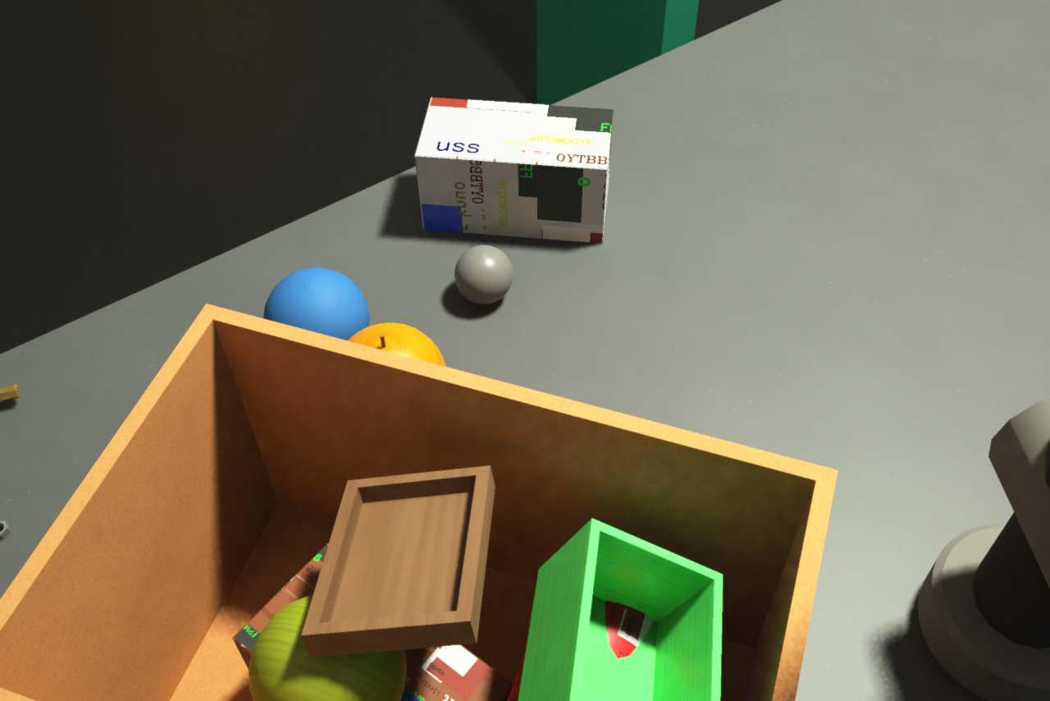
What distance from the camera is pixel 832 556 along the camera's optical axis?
62.0 cm

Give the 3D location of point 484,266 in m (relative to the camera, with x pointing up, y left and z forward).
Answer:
(0.055, 0.027, 0.715)

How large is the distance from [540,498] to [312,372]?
0.420ft

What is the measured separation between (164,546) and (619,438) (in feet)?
0.74

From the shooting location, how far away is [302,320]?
65.9 centimetres

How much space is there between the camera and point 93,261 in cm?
188.7

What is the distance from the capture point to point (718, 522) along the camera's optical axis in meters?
0.50

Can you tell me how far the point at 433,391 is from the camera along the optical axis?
498 millimetres

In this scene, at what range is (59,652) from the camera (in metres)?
0.46

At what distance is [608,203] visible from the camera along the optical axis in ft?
2.64

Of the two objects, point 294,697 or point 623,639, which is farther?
point 623,639

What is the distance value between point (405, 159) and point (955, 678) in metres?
1.63

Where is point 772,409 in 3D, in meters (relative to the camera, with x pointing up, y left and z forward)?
(-0.037, -0.156, 0.686)

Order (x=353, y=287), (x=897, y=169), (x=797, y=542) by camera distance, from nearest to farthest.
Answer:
1. (x=797, y=542)
2. (x=353, y=287)
3. (x=897, y=169)

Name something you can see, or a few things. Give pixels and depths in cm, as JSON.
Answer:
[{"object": "ball", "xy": [483, 274], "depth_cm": 71.4}, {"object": "box", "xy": [514, 169], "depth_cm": 73.4}]

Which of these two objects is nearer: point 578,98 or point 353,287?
point 353,287

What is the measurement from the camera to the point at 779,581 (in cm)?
51.9

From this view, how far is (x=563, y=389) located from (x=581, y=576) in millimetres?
276
